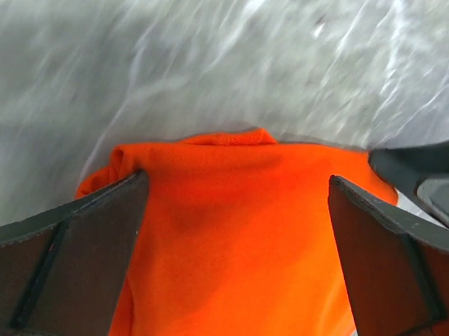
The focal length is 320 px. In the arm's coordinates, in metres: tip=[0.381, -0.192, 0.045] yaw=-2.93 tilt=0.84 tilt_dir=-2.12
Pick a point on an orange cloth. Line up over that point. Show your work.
Orange cloth: at (235, 258)
Where the gripper would land: (212, 166)
Offset right in the picture ≈ 0.010 m
Offset up in the picture ≈ -0.057 m
Picture right, in the arm's axes = (cos(yaw), sin(yaw)) = (cos(-2.93), sin(-2.93)) = (-0.978, -0.210)
Picture up, in the arm's axes = (-sin(yaw), cos(yaw)) = (0.210, -0.978)
Move = offset right × picture right + offset up × picture up = 0.010 × (-0.978, -0.210) + (-0.057) × (0.210, -0.978) = (-0.022, 0.054) m
New position = tip + move = (0.381, -0.192) + (-0.022, 0.054) = (0.359, -0.138) m
Distance to move = √((-0.022)² + 0.054²) = 0.058 m
Already lined up (within 0.02 m)? 0.058 ≥ 0.02, so no
